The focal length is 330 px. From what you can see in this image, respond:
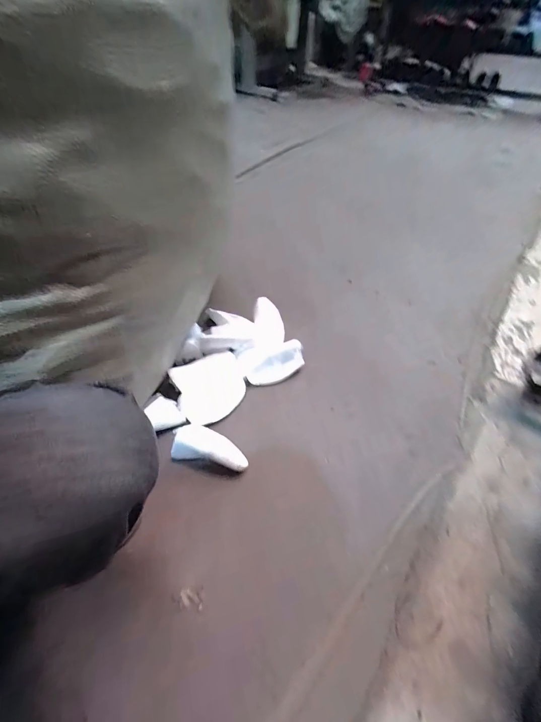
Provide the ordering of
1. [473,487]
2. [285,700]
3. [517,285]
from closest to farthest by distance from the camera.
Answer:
[285,700] < [473,487] < [517,285]

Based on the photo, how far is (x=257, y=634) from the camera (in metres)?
0.51

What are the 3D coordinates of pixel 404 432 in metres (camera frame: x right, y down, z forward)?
(0.296, 0.157, 0.725)

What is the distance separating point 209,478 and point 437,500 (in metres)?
0.44

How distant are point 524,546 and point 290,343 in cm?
59.3

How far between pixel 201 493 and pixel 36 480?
46.1cm

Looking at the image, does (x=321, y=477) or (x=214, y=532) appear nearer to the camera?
(x=214, y=532)

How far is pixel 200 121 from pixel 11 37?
0.807 feet

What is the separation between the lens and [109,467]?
0.720ft

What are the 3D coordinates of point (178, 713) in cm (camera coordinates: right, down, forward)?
(-12.4, 47.4, 44.2)

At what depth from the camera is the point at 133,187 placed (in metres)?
0.42

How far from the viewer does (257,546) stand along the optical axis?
22.80 inches

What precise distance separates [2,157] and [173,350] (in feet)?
1.39

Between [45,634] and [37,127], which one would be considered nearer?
[37,127]

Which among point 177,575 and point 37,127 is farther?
point 177,575

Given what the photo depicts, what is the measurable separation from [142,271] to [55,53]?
0.25 metres

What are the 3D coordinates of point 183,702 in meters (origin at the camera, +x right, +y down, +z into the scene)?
(-0.119, 0.466, 0.449)

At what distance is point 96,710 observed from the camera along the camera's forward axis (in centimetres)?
43.5

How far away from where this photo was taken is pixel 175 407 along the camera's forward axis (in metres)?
0.71

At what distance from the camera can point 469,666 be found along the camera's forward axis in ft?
1.59

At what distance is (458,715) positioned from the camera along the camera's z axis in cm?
45.0

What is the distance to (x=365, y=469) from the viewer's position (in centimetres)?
66.2

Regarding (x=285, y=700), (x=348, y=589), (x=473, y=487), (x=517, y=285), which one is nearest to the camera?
(x=285, y=700)
